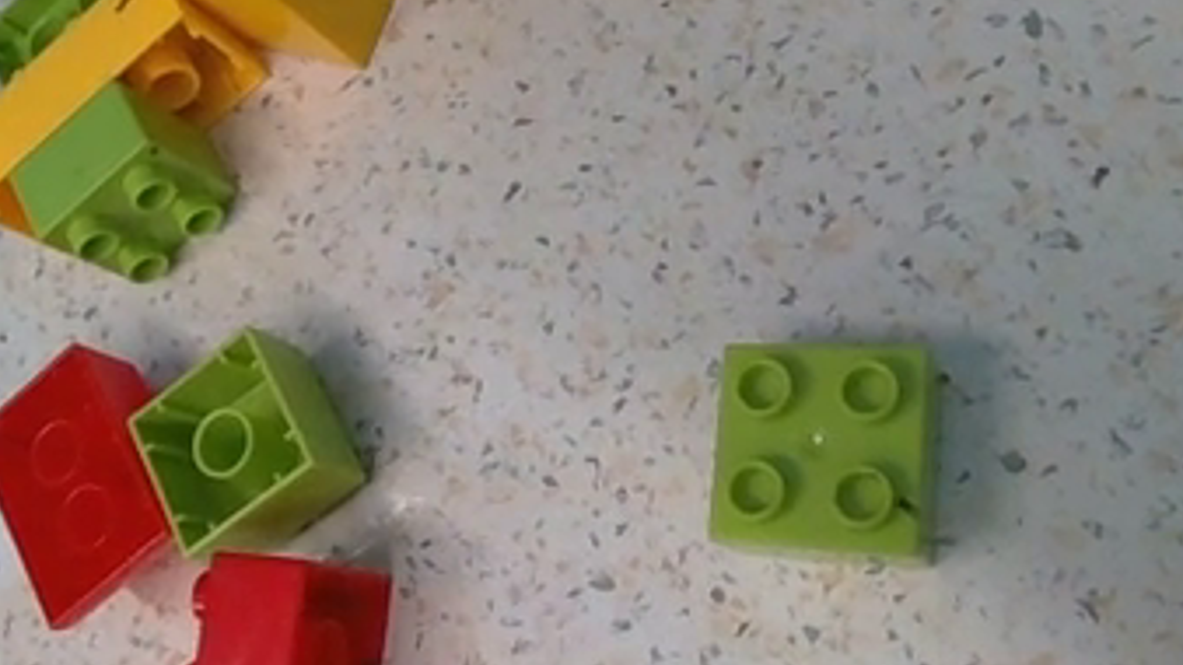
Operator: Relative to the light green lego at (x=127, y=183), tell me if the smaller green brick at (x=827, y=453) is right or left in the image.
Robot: right
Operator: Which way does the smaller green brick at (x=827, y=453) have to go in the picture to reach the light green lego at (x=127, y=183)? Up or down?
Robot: up
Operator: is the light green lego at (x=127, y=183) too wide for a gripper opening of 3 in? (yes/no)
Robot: no
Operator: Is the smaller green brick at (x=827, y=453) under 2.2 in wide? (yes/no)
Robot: yes
